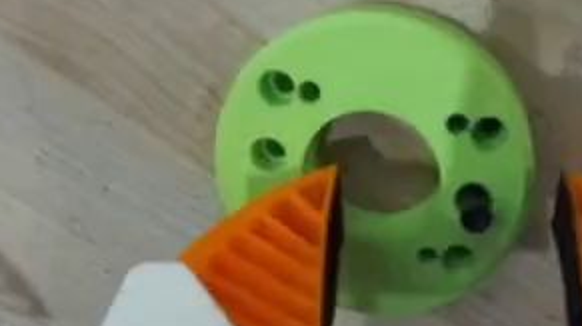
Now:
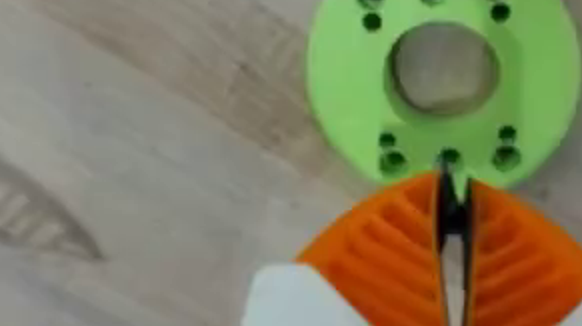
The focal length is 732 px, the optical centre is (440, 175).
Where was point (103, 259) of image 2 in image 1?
[44, 315]
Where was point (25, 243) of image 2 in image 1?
out of view
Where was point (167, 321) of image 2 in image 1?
out of view
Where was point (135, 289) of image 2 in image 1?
out of view
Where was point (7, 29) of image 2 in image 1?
out of view
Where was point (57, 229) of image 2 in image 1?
out of view
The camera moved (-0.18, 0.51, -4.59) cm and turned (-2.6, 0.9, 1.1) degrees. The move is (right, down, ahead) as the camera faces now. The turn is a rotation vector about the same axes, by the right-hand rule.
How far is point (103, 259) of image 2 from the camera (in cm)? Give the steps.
Match in image 1: (44, 315)
Lens distortion: small
Corrected for the turn = (44, 315) rotated by (2.6, -0.9, -1.1) degrees = (35, 290)
Shift in x = 35 - 103 = -68 px
Pixels from centre = 35 - 440 = -405 px
Depth = (focal length * move right - pixels from centre * move ahead) / shift = (732 * (-0.18) - (-405) * (-4.59)) / (-68) = (-131.76 - 1858.95) / (-68) = -1990.71 / (-68) = 29.3 cm
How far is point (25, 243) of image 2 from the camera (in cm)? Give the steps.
Match in image 1: out of view, so can't triangulate
Depth: about 29.7 cm
